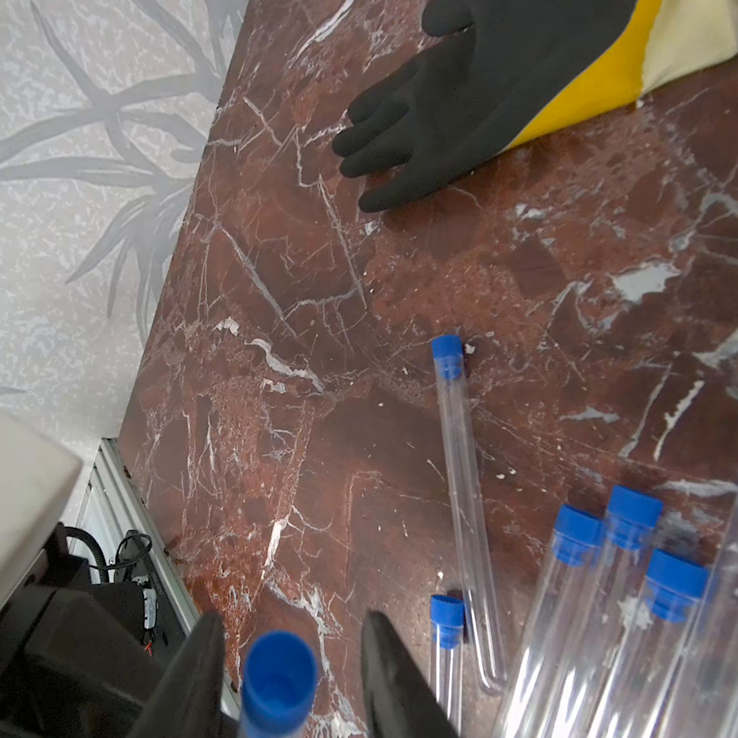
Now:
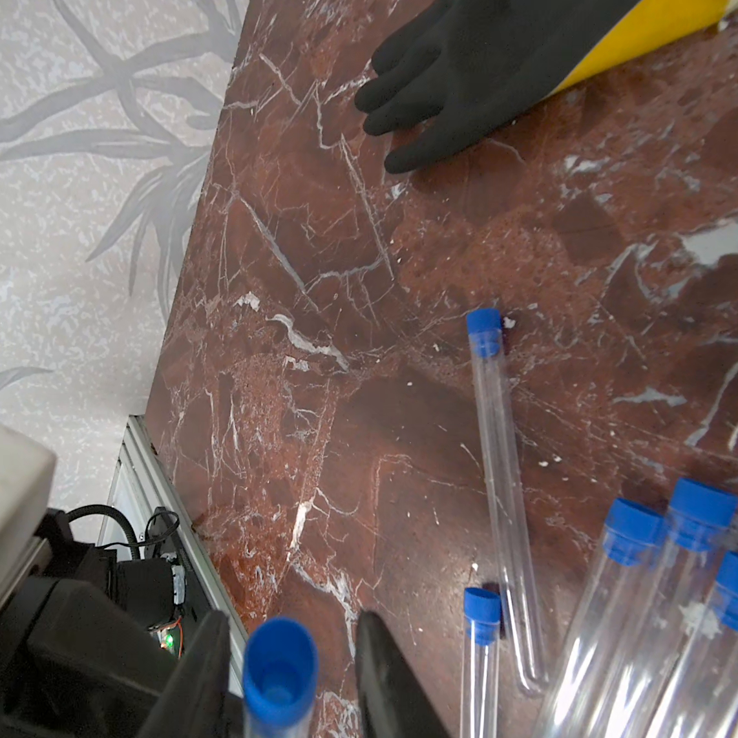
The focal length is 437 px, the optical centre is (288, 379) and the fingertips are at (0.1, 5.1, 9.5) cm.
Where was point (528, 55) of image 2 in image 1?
[485, 116]
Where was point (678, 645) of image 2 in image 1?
[617, 637]
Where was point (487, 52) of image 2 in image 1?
[450, 111]
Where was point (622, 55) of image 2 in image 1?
[561, 122]
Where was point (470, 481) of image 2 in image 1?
[435, 494]
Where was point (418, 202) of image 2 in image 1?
[389, 239]
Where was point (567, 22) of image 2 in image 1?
[516, 91]
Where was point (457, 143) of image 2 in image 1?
[425, 188]
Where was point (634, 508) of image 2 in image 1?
[578, 513]
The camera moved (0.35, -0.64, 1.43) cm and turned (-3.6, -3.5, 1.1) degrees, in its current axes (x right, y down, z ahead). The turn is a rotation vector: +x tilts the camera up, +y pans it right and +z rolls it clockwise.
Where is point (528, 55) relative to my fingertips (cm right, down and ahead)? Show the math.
Same point in image 1: (485, 116)
Lens distortion: small
Corrected for the turn = (485, 116) rotated by (3.6, 3.5, -1.1) degrees = (522, 64)
Disparity in y = 64 - 55 = 9 px, too small to triangulate
Estimated depth: about 20.0 cm
Right of the camera: about 11.1 cm
Down from the camera: about -13.9 cm
From the fingertips = (right, down, depth) - fingertips = (11.1, -13.9, 20.0) - (0.1, 5.1, 9.5) = (11.0, -19.0, 10.5) cm
Between the fingers? no
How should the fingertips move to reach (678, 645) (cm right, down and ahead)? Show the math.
Same point in image 1: (617, 637)
Lens distortion: small
Corrected for the turn = (617, 637) rotated by (3.6, 3.5, -1.1) degrees = (653, 606)
Disparity in y = 606 - 645 = -39 px
Pixels from centre = 606 - 379 = 227 px
Depth = (focal length * move down - pixels from centre * move ahead) / disparity = (437 * (-0.64) - 227 * 1.43) / (-39) = (-279.68 - 324.61) / (-39) = -604.29 / (-39) = 15.5 cm
Right of the camera: about 13.9 cm
Down from the camera: about 8.8 cm
From the fingertips = (right, down, depth) - fingertips = (13.9, 8.8, 15.5) - (0.1, 5.1, 9.5) = (13.8, 3.7, 6.0) cm
Between the fingers? no
